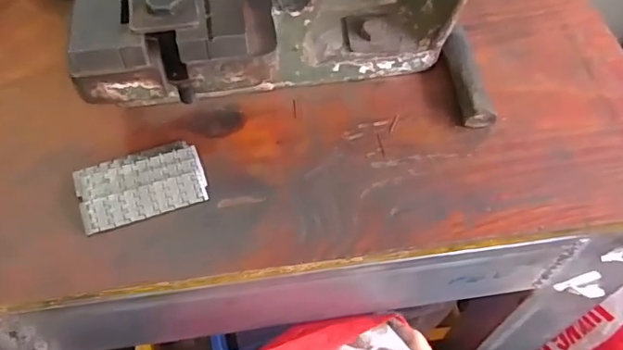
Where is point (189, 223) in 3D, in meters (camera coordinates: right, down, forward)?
(-0.081, 0.032, 0.350)

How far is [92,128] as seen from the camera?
40.1 cm

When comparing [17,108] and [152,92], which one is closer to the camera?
[152,92]

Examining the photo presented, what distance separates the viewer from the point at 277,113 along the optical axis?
0.407m

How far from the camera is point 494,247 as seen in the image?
35.6 cm

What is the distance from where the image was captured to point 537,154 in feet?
1.285

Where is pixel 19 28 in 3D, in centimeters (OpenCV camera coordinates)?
(-25.5, -12.8, 46.0)

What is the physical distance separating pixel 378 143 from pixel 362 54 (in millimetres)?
76

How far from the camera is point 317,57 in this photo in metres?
0.405

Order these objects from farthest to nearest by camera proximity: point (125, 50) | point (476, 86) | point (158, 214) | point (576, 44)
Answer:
point (576, 44) → point (476, 86) → point (158, 214) → point (125, 50)

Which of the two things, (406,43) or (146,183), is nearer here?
(146,183)

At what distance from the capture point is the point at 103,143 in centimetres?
39.2

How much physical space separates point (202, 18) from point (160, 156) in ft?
0.344

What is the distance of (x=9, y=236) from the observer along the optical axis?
0.340 meters

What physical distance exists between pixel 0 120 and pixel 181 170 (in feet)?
0.511

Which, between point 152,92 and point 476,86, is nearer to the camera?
point 152,92

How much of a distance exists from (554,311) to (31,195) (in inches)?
18.72

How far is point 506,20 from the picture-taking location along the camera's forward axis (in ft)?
1.556

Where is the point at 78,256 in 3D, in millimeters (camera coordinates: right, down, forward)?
(-150, 52, 339)

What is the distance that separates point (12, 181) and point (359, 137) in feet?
0.814

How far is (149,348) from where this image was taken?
730 millimetres

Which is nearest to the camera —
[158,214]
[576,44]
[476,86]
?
[158,214]

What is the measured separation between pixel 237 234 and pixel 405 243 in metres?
0.112
